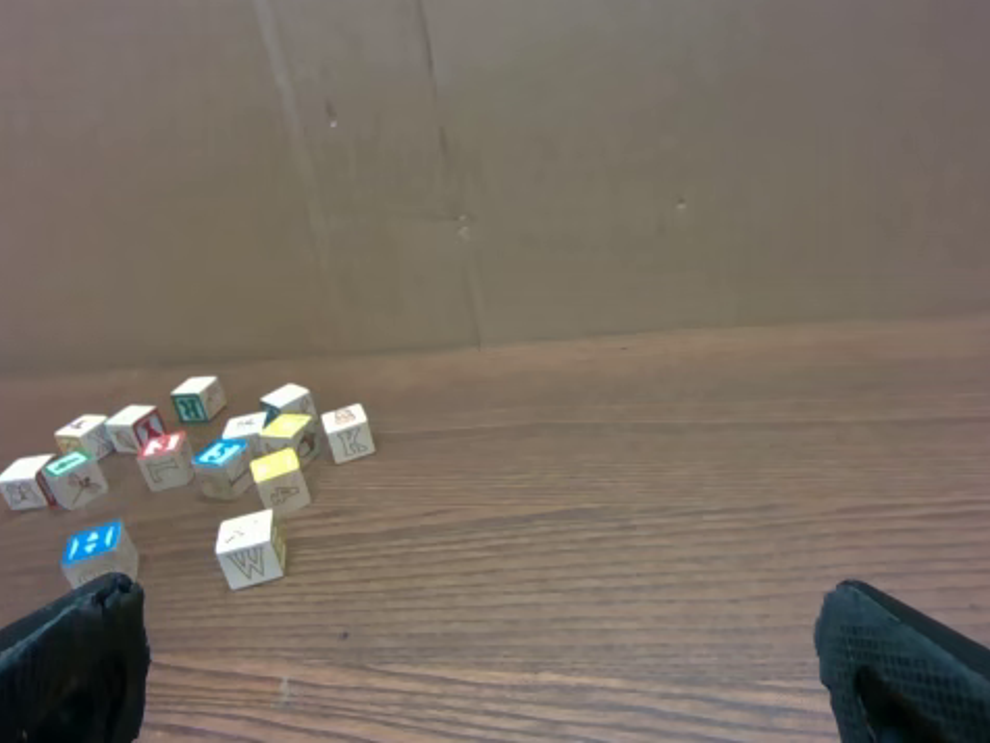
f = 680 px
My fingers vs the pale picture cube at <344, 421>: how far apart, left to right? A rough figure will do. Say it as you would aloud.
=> Left by eleven centimetres
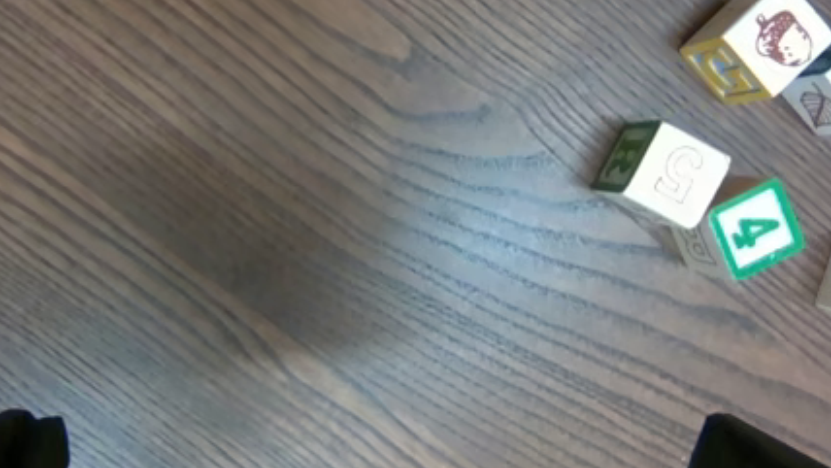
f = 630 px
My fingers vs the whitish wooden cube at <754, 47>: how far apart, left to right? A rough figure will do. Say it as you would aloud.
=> Right by fourteen centimetres
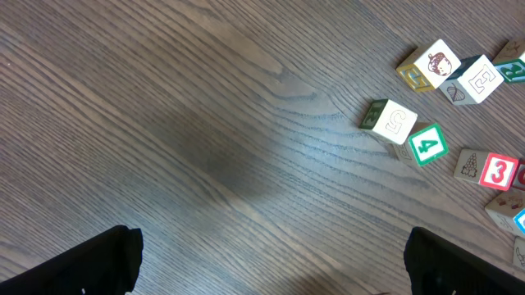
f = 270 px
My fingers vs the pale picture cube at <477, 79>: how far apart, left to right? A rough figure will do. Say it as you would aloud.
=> Right by eighteen centimetres
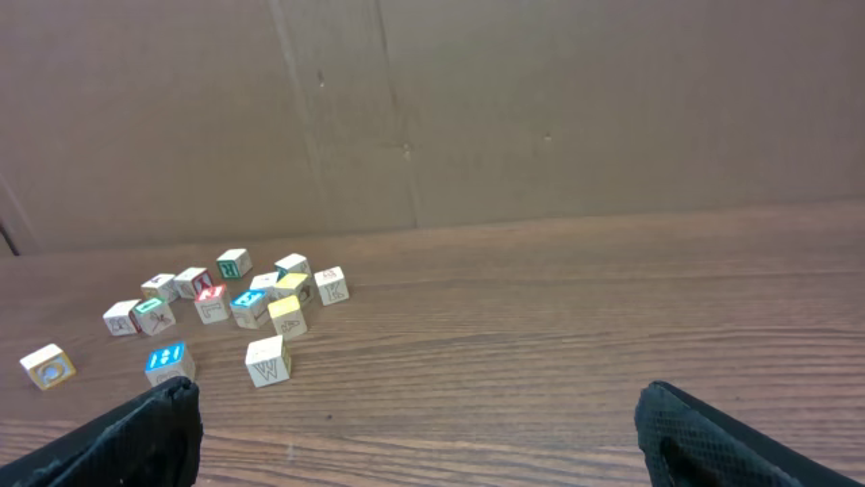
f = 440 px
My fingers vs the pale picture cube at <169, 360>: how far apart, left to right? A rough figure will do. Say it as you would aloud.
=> Left by twenty-four centimetres
